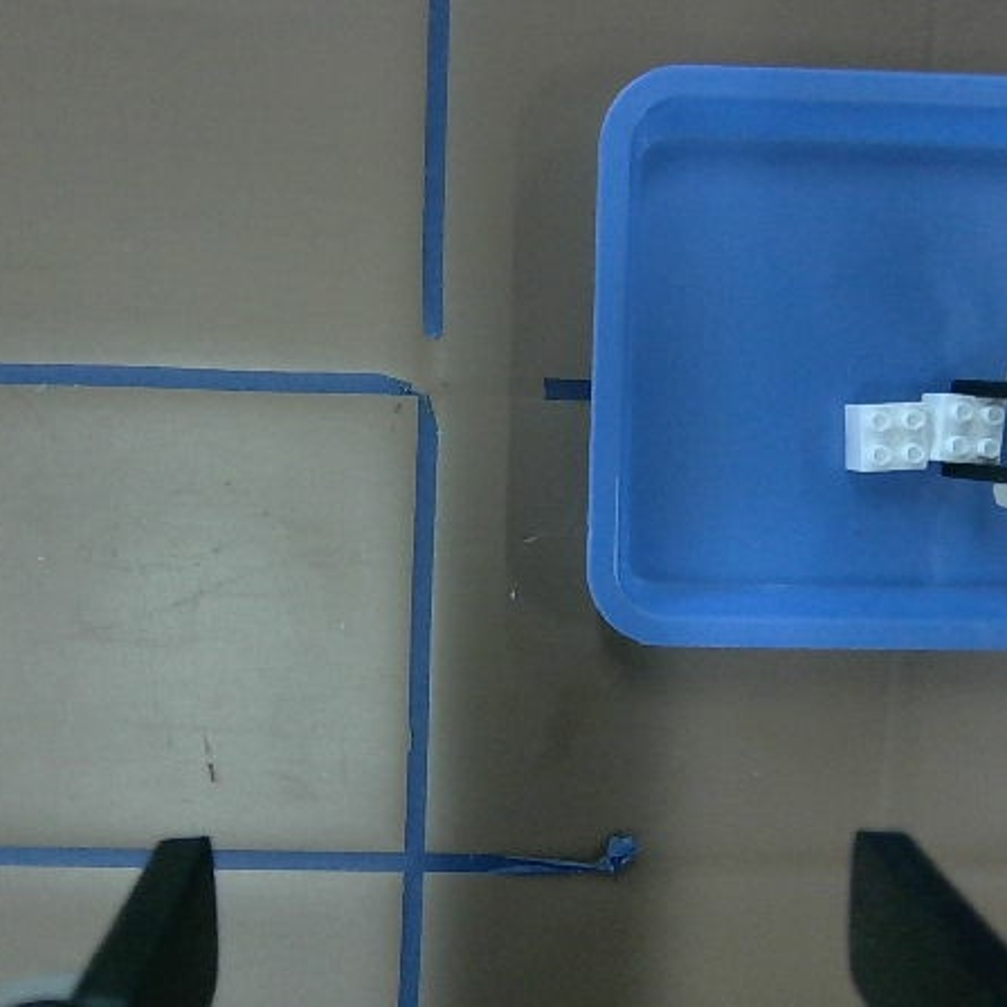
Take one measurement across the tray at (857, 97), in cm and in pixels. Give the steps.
Actual size: about 26.5 cm
Edge pixels: (878, 649), (884, 74)
Size in the image = sqrt((884 - 878)^2 + (649 - 74)^2) = 575 px
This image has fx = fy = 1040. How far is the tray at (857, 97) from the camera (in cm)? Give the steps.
Distance = focal length * actual size / size in the image = 1040 * 26.5 / 575 = 47.9 cm
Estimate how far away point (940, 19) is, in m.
0.50
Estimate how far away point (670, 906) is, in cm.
53.3
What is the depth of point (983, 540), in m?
0.52
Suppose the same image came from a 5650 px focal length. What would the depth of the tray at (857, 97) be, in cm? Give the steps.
Distance = focal length * actual size / size in the image = 5650 * 26.5 / 575 = 260.4 cm
